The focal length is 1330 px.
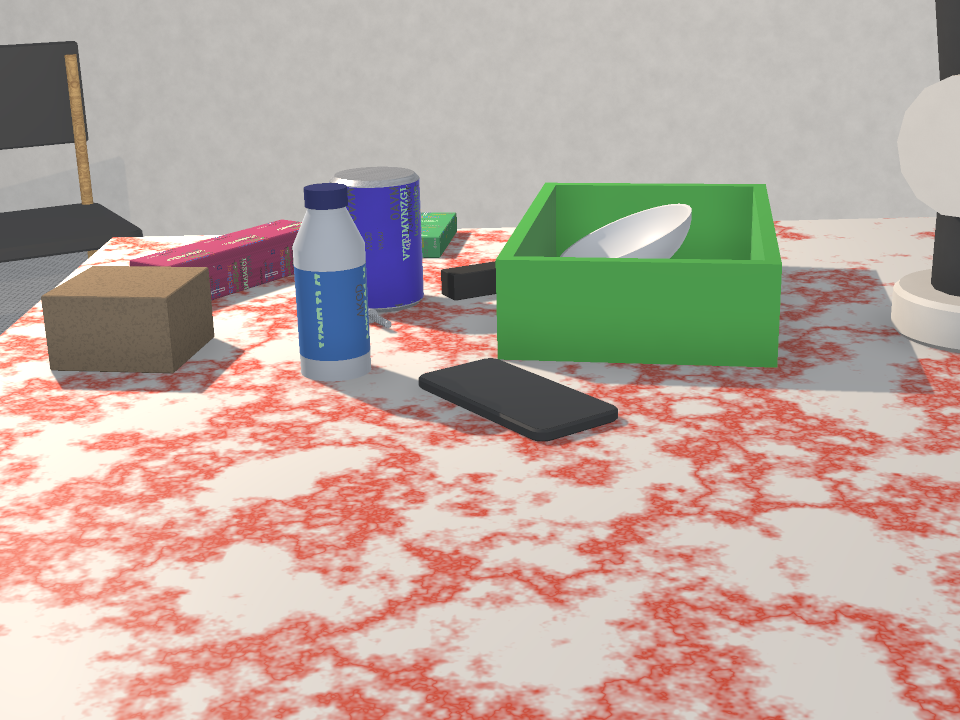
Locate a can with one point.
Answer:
[388, 233]

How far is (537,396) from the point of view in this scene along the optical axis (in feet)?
2.844

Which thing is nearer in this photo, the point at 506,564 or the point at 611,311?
the point at 506,564

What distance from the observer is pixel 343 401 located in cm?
89.1

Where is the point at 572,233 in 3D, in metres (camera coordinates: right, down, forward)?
(0.086, -0.117, 1.227)

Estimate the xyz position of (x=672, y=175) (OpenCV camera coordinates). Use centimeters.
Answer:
(60.9, -58.3, 419.1)

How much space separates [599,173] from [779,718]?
380.7 cm

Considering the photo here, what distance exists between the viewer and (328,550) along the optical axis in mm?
677

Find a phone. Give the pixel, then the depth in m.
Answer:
[518, 399], 0.862 m

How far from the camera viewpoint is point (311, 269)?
90.9 centimetres

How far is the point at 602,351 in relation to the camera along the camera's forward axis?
3.133ft

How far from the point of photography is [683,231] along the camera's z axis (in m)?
1.084

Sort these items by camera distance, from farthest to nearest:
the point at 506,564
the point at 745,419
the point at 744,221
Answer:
the point at 744,221 > the point at 745,419 > the point at 506,564

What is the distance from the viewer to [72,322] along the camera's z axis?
0.955m

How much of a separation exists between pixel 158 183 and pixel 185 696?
14.139ft

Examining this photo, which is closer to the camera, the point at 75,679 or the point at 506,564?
the point at 75,679

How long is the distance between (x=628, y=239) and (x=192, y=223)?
3715 millimetres

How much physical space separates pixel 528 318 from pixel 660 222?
251 mm

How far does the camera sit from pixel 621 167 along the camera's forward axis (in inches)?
166.35
